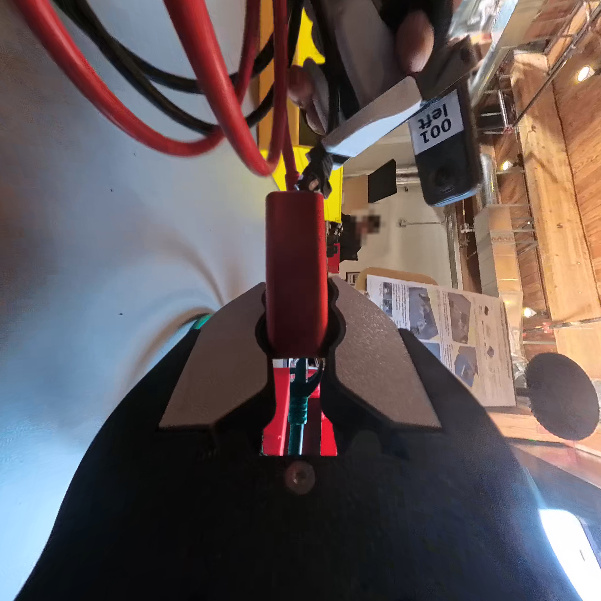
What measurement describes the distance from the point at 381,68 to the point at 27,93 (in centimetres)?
14.2

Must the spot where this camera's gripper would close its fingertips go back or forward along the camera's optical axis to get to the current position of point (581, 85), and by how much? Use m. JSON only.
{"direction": "forward", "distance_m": 2.672}

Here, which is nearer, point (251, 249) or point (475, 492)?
point (475, 492)

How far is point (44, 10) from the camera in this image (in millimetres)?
66

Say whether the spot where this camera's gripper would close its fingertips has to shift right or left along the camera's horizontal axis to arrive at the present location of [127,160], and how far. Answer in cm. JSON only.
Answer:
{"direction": "left", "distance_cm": 8.1}

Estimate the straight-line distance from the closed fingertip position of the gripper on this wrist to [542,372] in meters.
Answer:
1.74

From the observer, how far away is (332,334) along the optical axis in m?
0.10

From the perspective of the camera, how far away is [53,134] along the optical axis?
87 mm

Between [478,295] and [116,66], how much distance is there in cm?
79.8

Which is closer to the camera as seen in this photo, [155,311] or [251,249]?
[155,311]

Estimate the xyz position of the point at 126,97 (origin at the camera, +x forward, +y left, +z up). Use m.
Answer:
(0.118, 0.081, 0.095)

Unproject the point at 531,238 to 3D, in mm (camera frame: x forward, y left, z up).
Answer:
(3301, -3030, 809)

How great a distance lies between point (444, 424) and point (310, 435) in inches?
11.14

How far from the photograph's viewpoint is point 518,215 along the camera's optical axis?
11.127ft

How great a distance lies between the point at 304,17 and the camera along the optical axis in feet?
1.03

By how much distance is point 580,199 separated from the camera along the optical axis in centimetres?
278.1

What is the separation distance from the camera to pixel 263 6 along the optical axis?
27.8cm

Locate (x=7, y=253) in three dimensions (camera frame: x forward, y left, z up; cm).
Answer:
(7.6, 8.8, 1.4)

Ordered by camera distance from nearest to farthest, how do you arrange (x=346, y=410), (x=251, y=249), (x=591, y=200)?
1. (x=346, y=410)
2. (x=251, y=249)
3. (x=591, y=200)

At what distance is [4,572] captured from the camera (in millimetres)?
76

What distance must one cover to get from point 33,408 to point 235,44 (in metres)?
0.32

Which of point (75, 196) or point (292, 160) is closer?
point (75, 196)

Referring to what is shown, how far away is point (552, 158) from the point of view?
9.729 ft

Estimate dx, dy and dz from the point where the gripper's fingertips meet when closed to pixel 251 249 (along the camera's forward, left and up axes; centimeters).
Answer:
(14.7, 5.6, 5.1)

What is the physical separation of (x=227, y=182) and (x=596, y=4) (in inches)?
194.44

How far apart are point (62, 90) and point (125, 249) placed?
5.8 cm

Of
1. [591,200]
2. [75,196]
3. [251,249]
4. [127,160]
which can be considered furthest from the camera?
[591,200]
